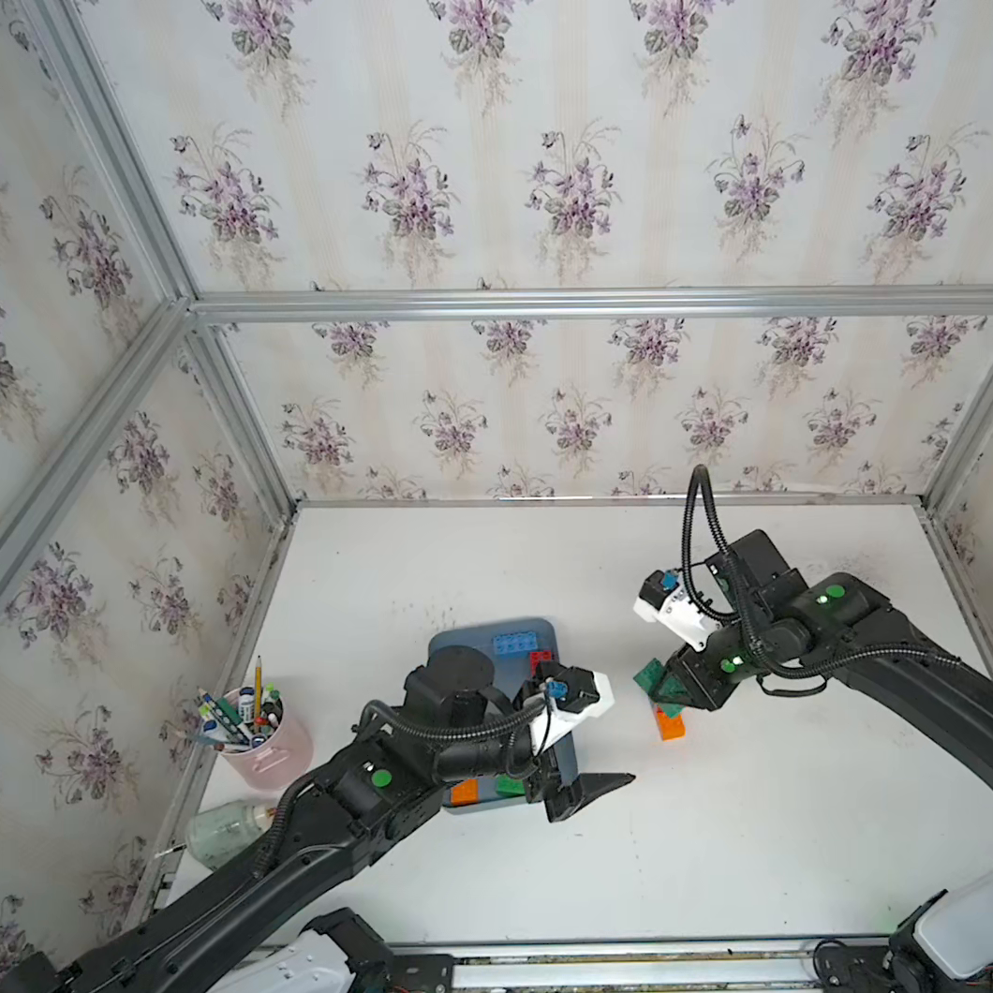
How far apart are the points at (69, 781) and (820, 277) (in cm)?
114.2
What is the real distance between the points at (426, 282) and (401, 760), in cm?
70.1
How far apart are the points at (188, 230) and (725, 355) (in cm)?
77.2
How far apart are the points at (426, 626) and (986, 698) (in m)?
0.795
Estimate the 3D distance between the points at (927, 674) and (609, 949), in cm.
50.6
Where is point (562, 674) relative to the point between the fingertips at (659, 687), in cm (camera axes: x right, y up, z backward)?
-10.8, 3.3, 11.9
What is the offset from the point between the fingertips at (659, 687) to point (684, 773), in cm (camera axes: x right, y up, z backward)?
4.6, -14.0, -13.2
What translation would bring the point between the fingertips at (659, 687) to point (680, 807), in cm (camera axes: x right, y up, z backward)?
3.6, -17.4, -9.5
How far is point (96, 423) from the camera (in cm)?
76.3
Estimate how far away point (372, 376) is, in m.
1.093
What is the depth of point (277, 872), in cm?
47.5
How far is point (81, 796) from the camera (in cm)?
78.3
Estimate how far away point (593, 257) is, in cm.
95.9
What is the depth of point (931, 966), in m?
0.645
